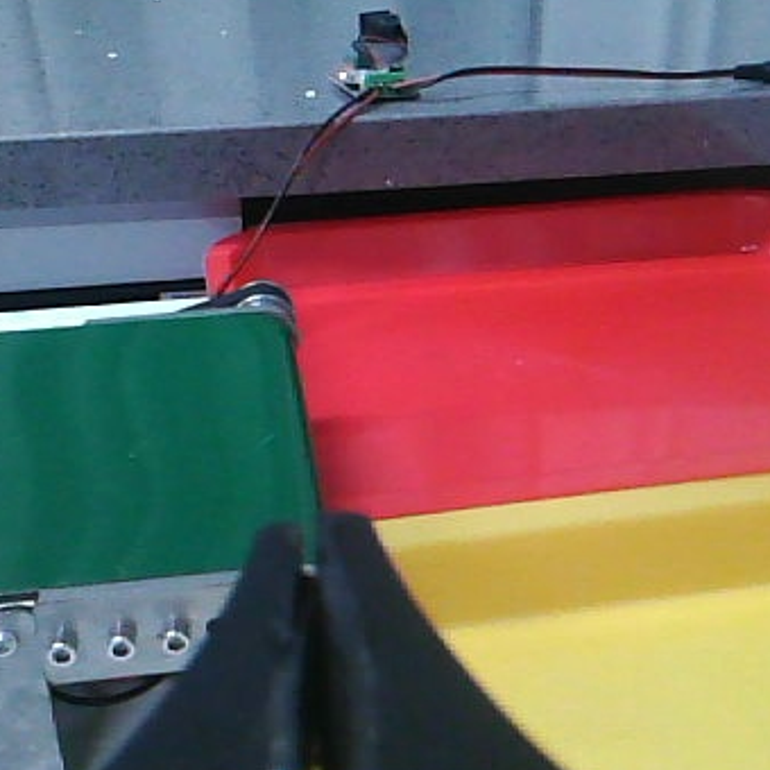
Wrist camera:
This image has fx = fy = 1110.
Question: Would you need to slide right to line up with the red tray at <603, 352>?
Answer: yes

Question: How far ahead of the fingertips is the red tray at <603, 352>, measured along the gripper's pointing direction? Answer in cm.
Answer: about 38.8 cm

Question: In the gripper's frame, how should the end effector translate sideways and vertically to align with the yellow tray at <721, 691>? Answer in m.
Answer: right by 0.121 m and down by 0.156 m

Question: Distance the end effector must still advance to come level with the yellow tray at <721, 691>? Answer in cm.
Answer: about 17.7 cm

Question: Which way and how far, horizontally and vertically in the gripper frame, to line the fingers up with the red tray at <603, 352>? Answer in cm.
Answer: right by 13.5 cm and down by 13.6 cm

